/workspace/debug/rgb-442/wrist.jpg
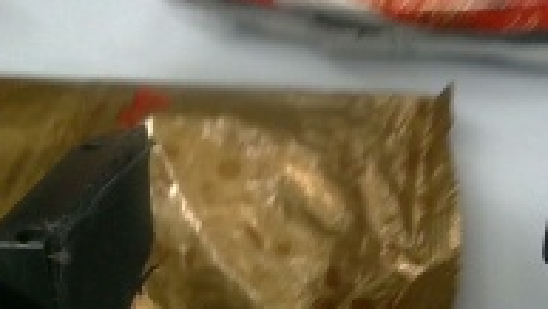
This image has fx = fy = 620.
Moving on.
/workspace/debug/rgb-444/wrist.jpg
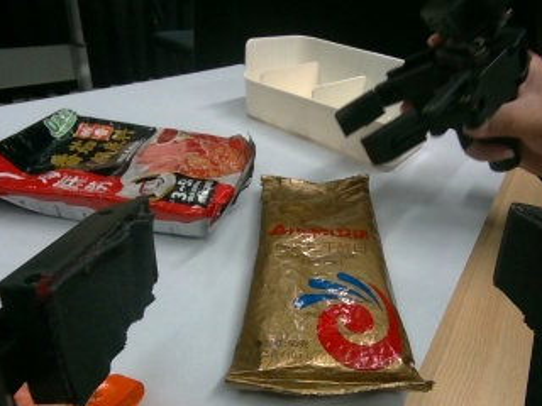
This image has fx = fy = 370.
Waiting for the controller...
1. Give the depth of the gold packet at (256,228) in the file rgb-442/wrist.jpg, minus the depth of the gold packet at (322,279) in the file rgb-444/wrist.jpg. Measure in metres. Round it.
-0.06 meters
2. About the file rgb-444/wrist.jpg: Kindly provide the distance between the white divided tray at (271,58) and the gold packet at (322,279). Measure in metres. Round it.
0.37 meters
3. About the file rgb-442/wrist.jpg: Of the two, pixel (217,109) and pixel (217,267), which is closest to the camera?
pixel (217,267)
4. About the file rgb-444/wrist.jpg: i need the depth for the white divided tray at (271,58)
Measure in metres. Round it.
0.49 meters
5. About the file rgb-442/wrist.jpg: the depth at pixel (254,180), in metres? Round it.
0.16 meters
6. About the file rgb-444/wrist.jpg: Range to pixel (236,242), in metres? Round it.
0.27 meters
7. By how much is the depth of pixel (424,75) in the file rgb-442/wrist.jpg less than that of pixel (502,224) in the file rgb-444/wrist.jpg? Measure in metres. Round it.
0.15 meters
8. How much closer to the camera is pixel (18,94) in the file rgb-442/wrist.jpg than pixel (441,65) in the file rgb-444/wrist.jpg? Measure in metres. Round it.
0.08 meters
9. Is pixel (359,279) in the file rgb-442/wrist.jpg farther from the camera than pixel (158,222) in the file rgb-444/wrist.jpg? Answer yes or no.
no
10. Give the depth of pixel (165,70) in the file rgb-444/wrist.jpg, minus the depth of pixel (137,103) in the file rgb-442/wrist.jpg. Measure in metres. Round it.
2.37 meters
